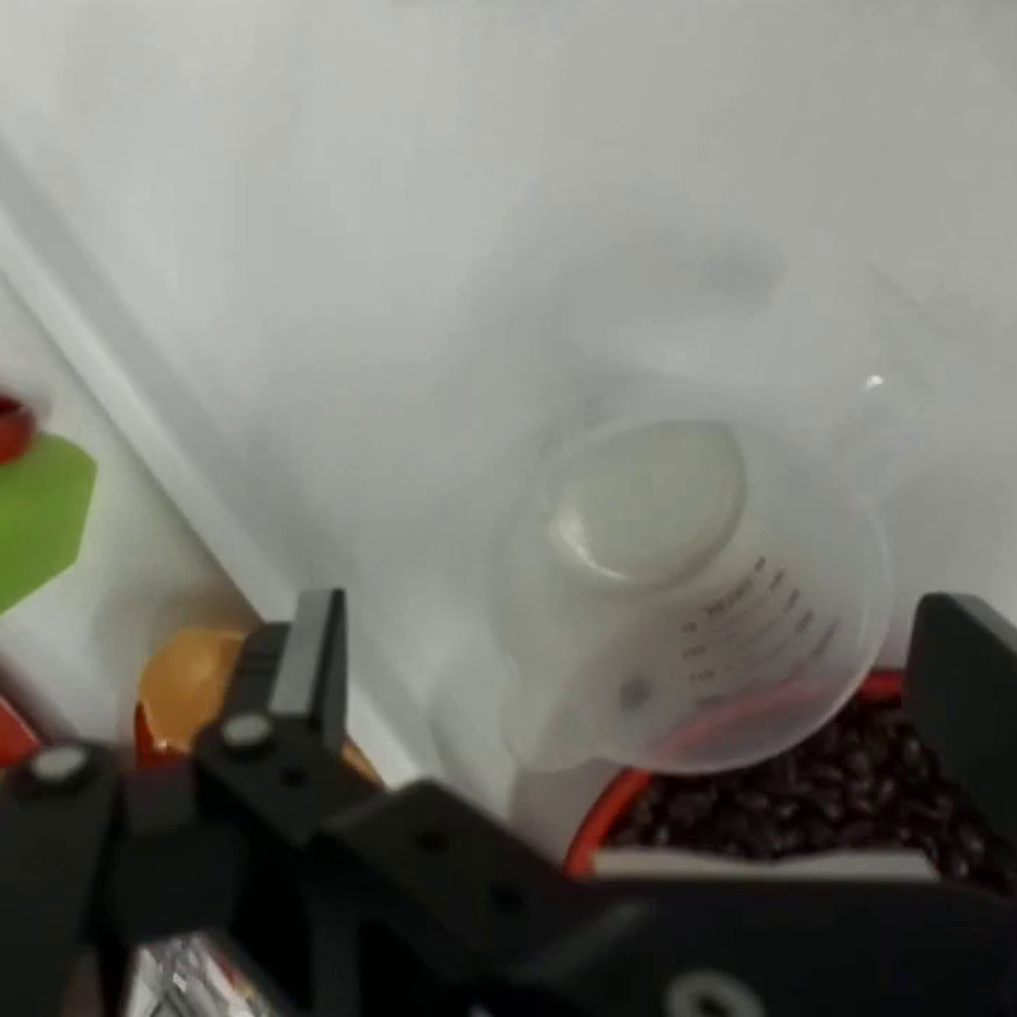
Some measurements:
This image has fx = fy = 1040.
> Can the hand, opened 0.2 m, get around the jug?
yes
